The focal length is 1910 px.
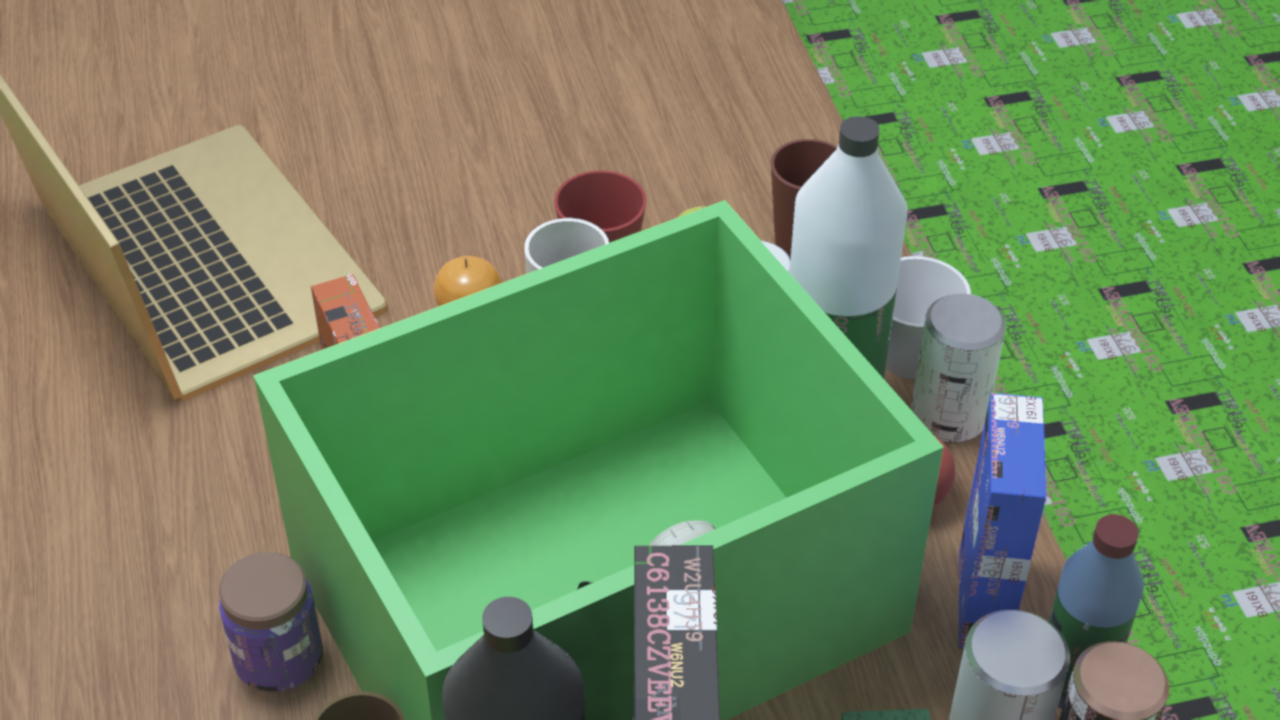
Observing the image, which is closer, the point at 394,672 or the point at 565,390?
the point at 394,672

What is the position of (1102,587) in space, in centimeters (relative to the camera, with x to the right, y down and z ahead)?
(32.8, 16.1, 135.5)

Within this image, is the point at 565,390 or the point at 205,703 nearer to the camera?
the point at 205,703

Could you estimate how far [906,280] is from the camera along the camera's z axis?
1702 mm

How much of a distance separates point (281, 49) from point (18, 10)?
30.2 centimetres

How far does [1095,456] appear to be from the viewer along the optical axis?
2.534 m

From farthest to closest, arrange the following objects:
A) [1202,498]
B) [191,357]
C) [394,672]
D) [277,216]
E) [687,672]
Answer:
[1202,498] → [277,216] → [191,357] → [394,672] → [687,672]

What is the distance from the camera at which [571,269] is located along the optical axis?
4.829 feet

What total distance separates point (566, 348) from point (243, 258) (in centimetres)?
41.1

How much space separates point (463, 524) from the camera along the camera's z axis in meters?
1.575

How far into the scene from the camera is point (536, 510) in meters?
1.586

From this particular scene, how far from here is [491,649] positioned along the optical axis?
1136 mm

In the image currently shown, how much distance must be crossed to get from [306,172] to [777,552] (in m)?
0.772

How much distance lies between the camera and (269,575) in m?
1.423

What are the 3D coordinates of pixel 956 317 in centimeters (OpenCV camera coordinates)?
(26.1, -3.5, 157.6)

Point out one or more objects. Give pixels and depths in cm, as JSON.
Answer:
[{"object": "laptop", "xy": [195, 251], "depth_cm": 178.8}, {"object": "jar", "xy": [270, 621], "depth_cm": 140.0}]

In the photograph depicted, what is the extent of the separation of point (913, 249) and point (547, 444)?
1.329 m

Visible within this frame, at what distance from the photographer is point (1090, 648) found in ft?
4.427
